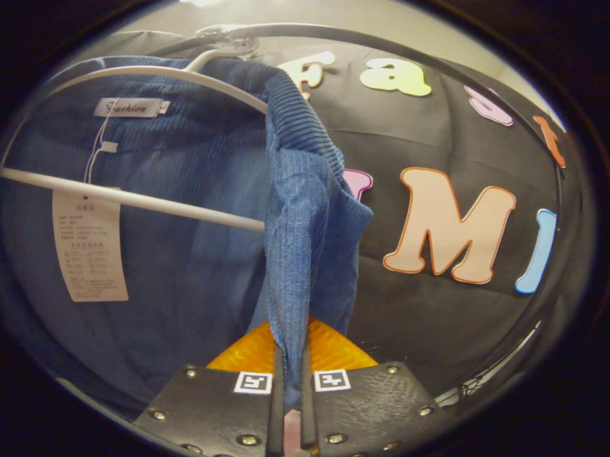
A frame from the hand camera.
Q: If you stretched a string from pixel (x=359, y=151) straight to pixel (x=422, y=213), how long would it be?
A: The distance is about 0.242 m.
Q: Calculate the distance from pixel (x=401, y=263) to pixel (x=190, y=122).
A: Straight line: 0.508 m.
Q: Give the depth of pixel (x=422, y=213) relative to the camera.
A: Estimated at 0.422 m.
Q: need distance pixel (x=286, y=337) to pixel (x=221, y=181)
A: Around 0.109 m, point to point.
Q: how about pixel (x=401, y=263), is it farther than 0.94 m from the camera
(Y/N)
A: N
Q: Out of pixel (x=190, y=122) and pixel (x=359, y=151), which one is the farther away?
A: pixel (x=359, y=151)
